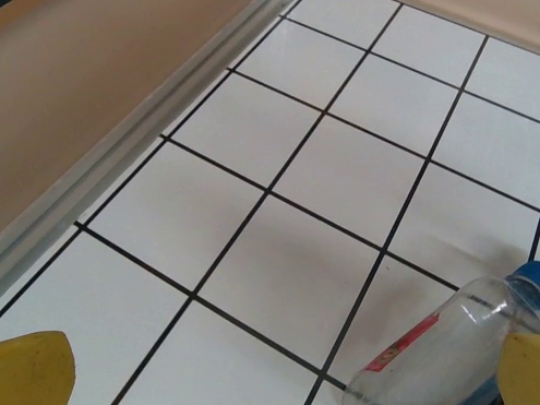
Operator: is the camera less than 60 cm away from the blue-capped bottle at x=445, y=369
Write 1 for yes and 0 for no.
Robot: 1
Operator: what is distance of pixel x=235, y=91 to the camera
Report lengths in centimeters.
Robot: 40.0
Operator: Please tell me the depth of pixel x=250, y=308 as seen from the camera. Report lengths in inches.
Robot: 11.5
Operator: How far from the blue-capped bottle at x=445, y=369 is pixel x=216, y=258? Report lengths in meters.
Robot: 0.163
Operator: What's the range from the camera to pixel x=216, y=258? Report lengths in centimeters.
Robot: 31.1
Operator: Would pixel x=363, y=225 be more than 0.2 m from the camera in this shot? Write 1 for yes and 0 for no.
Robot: 1
